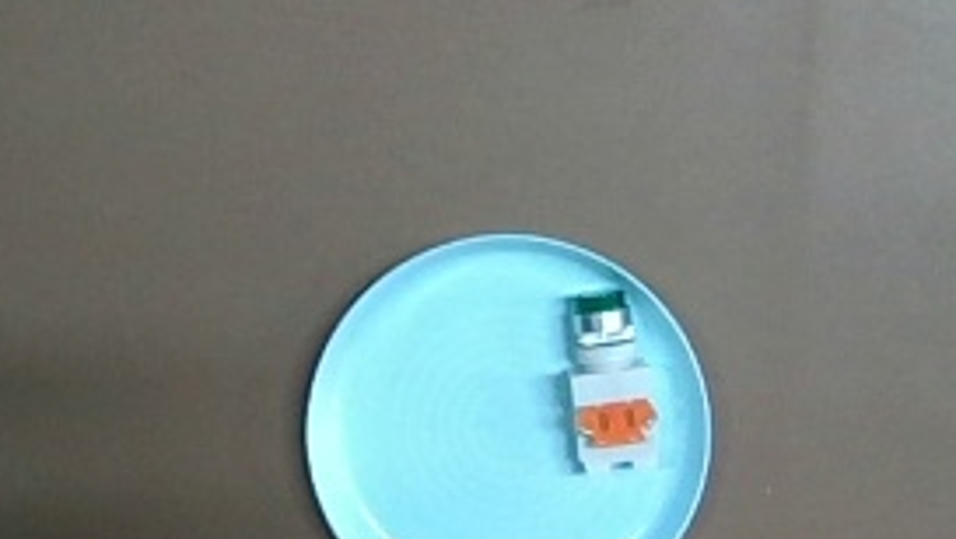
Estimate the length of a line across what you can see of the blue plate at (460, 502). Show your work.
Physical span: about 18.6 cm
Edge pixels: (306, 432), (709, 432)
Apparent span = 709 - 306 = 403 px
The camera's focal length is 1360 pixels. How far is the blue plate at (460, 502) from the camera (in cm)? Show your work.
Distance from the camera = focal length * physical span / apparent span = 1360 * 18.6 / 403 = 62.8 cm
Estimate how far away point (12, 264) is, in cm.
63.2
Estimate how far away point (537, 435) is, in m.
0.638
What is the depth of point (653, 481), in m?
0.637
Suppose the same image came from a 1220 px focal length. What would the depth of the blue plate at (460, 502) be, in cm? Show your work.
Distance from the camera = focal length * physical span / apparent span = 1220 * 18.6 / 403 = 56.3 cm
